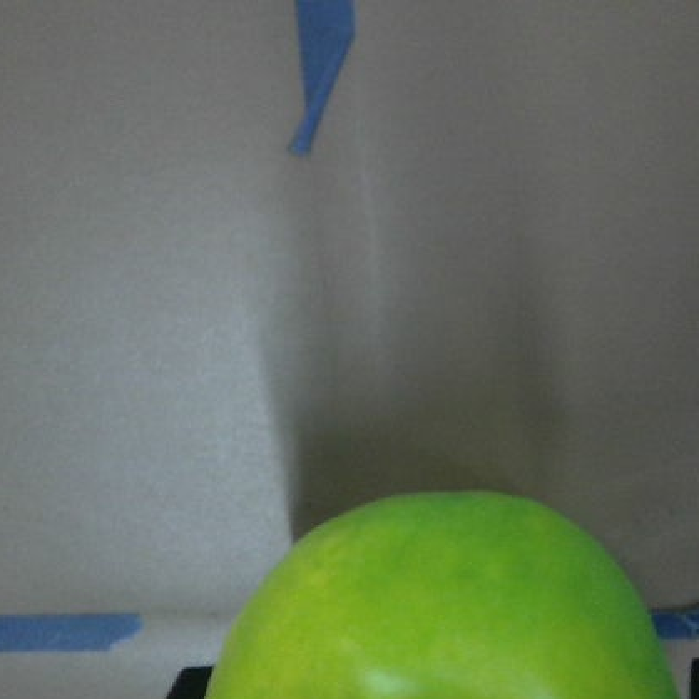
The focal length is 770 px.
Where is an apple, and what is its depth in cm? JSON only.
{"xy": [445, 647], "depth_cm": 12.8}
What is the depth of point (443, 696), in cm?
12.7
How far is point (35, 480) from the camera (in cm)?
16.4
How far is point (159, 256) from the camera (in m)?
0.15
